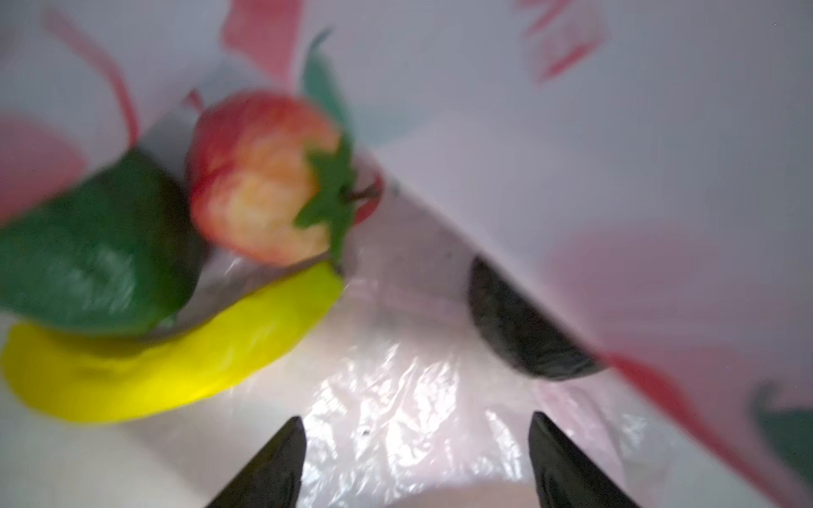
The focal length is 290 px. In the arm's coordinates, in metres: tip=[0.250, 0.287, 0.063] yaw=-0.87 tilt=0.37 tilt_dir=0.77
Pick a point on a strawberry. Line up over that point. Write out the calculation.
Strawberry: at (259, 175)
Going straight down, the gripper lands at: (412, 358)
Gap right in the image ~ -0.051 m
Gap up in the image ~ 0.076 m
Image right, in the arm's axes = (cos(yaw), sin(yaw)) = (cos(-0.87), sin(-0.87)) = (0.645, -0.764)
Image up, in the arm's axes = (-sin(yaw), cos(yaw)) = (0.764, 0.645)
Move = gap right * image right + gap up * image up = -0.051 * (0.645, -0.764) + 0.076 * (0.764, 0.645) = (0.025, 0.088) m
New position = tip + move = (0.250, 0.287) + (0.025, 0.088) = (0.275, 0.375) m
Distance to move = sqrt(0.025**2 + 0.088**2) = 0.091 m
Lined up to begin with (within 0.02 m)? 0.091 >= 0.02, so no
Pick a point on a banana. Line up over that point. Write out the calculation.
Banana: at (175, 352)
Going straight down, the gripper lands at: (412, 358)
Gap right in the image ~ -0.094 m
Gap up in the image ~ 0.014 m
Image right, in the arm's axes = (cos(yaw), sin(yaw)) = (cos(-0.87), sin(-0.87)) = (0.645, -0.764)
Image up, in the arm's axes = (-sin(yaw), cos(yaw)) = (0.764, 0.645)
Move = gap right * image right + gap up * image up = -0.094 * (0.645, -0.764) + 0.014 * (0.764, 0.645) = (-0.050, 0.081) m
New position = tip + move = (0.250, 0.287) + (-0.050, 0.081) = (0.200, 0.368) m
Distance to move = sqrt((-0.050)**2 + 0.081**2) = 0.095 m
Lined up to begin with (within 0.02 m)? 0.095 >= 0.02, so no
